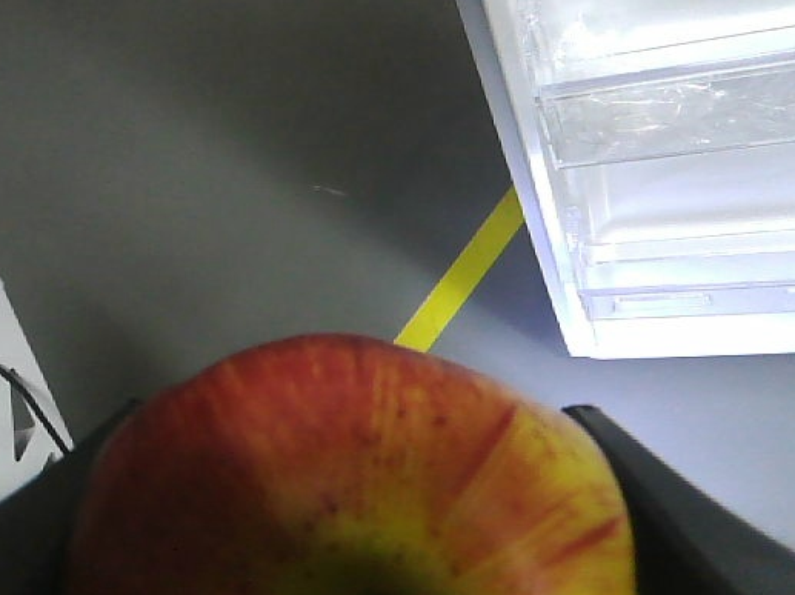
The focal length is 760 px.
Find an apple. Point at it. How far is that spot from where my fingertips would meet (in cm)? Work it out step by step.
Where the fingertips would meet: at (366, 455), depth ≈ 12.0 cm
Apple: at (332, 498), depth ≈ 8.2 cm
Ahead = object depth - fingertip depth = 8.2 - 12.0 = -3.8 cm
Right of the fingertips ≈ -0.4 cm
Down from the fingertips ≈ -0.5 cm
Total distance = √(ahead² + right² + down²) = √((-3.8)² + (-0.4)² + (-0.5)²) = 3.9 cm
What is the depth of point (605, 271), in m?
0.669
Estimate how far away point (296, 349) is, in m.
0.096
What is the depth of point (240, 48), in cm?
159.7
